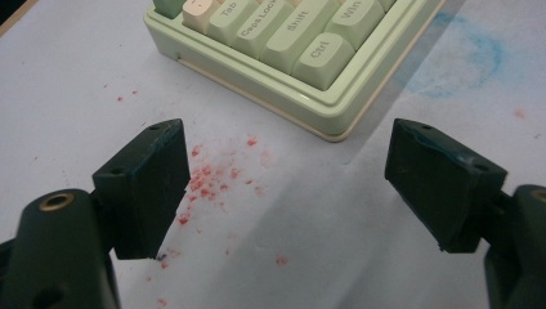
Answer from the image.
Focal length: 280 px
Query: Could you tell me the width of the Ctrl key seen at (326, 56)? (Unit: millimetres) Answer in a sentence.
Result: The physical width of the Ctrl key seen at (326, 56) comes out to 22 millimetres.
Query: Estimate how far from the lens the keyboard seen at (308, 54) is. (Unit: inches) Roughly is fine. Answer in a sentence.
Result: Relative to the camera, the keyboard seen at (308, 54) sits at a depth of 5 inches.
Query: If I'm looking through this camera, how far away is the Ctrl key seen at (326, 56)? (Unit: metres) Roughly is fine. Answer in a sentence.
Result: The estimated depth of the Ctrl key seen at (326, 56) from the camera is 0.11 metres.
